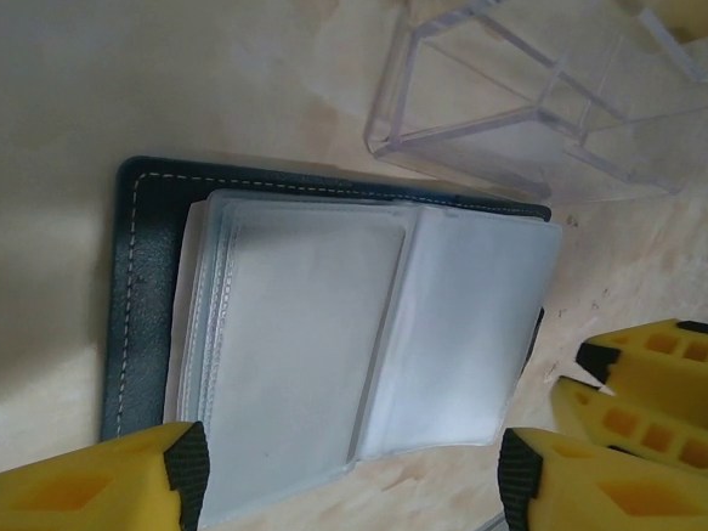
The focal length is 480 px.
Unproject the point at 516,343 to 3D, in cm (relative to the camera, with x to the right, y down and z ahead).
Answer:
(6.3, 3.0, 18.5)

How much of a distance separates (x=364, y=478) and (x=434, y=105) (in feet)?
0.476

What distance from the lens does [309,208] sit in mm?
116

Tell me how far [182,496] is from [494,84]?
0.472 ft

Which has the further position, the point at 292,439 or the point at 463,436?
the point at 463,436

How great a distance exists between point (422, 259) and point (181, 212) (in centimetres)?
7.2

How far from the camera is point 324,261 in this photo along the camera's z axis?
4.80 inches

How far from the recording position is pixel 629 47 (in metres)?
0.197

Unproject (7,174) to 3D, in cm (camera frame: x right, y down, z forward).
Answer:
(-6.3, -1.7, 8.5)

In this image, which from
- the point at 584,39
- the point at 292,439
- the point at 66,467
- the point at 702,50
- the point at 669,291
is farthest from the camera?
the point at 669,291

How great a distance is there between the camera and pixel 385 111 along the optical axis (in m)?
0.132

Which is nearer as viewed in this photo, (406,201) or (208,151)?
(208,151)

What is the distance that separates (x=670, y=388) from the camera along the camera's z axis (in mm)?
181

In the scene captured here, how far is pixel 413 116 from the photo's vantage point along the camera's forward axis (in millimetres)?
139

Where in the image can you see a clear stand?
(541,88)

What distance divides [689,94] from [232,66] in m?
0.252

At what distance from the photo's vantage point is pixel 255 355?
0.389ft

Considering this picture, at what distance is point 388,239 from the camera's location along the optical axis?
134 mm
